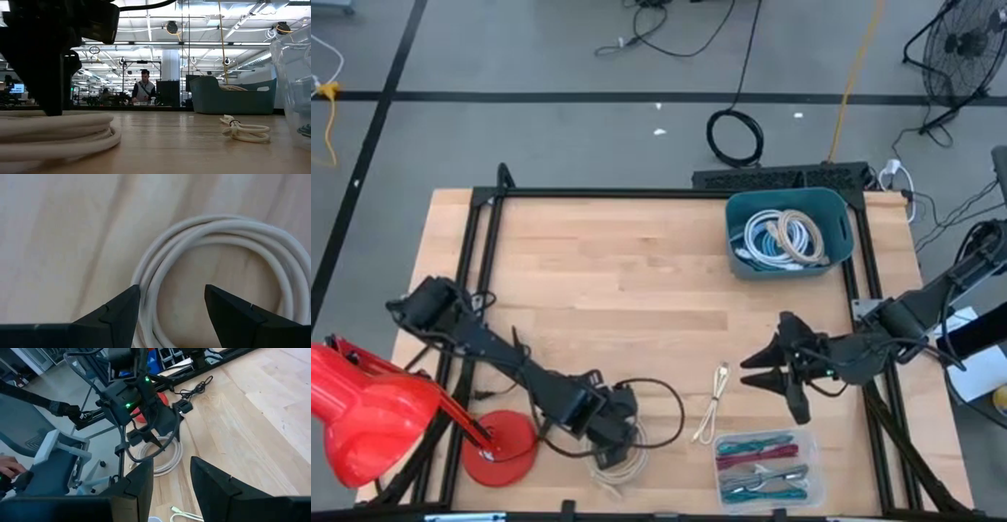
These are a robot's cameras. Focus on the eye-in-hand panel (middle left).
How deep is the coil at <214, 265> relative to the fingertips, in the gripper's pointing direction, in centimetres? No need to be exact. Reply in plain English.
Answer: To be level with the coil at <214, 265>, the gripper must still advance 2 cm.
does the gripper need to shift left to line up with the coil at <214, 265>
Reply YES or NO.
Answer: NO
